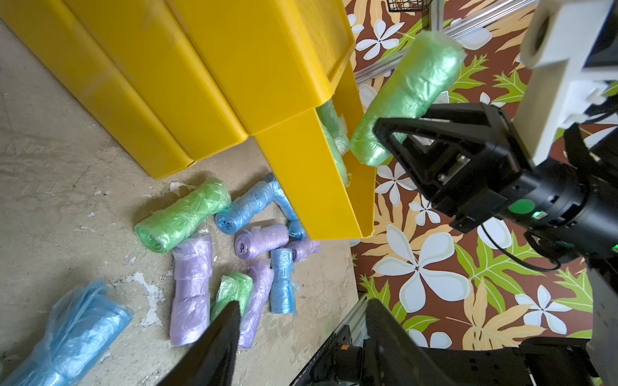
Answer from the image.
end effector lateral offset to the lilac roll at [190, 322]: 0.121 m to the left
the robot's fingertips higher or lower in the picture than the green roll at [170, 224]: lower
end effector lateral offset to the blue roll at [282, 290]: 0.041 m to the left
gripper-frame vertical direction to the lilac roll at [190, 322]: down
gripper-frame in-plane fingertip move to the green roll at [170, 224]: 0.140 m to the left; 0.043 m down
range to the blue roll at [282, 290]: 0.359 m
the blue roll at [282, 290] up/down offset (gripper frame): 0.214 m down
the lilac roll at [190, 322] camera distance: 0.224 m
